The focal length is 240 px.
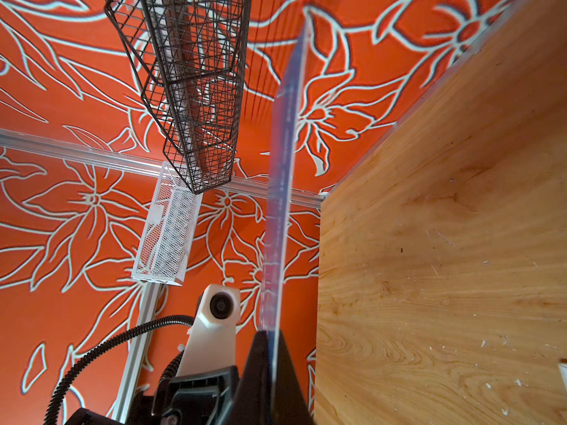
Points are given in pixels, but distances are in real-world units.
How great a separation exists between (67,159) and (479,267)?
93.8 cm

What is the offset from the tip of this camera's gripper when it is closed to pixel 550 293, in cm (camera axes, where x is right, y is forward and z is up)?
(21.4, 10.5, -1.0)

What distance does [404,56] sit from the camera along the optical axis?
0.355 meters

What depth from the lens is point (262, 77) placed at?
16.24 inches

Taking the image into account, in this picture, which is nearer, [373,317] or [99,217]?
[373,317]

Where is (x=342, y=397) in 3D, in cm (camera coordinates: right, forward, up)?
(11.0, 46.5, -32.9)

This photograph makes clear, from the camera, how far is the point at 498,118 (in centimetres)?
26.6

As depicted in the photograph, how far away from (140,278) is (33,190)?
1.303 feet

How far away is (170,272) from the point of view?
0.578 metres

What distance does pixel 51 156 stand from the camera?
2.110 ft

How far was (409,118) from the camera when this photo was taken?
415mm

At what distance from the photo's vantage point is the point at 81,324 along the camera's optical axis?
1.780 ft

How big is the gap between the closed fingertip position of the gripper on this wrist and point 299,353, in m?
0.633

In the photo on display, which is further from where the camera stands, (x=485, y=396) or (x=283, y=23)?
(x=283, y=23)

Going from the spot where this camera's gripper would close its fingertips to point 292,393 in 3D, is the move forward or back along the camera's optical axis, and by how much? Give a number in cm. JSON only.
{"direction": "back", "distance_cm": 3.1}

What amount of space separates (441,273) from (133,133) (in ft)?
2.215

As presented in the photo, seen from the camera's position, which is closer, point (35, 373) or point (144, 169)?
point (35, 373)

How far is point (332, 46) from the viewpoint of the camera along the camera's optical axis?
35.5cm

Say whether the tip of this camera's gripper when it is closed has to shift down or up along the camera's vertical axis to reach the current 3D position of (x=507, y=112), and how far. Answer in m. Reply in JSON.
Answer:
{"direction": "up", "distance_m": 0.145}

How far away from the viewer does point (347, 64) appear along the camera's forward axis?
14.87 inches

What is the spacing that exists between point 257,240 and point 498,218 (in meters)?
0.569

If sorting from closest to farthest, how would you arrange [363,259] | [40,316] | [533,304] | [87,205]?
[533,304] → [363,259] → [40,316] → [87,205]

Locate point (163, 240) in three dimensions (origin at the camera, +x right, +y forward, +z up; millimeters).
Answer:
(-307, 592, -66)

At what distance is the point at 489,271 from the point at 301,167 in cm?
47.1

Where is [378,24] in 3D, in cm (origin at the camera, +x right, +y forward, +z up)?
(12.6, 32.3, 23.5)

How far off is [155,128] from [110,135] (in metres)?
0.148

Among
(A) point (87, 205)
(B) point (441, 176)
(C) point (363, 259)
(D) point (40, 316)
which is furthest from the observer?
(A) point (87, 205)
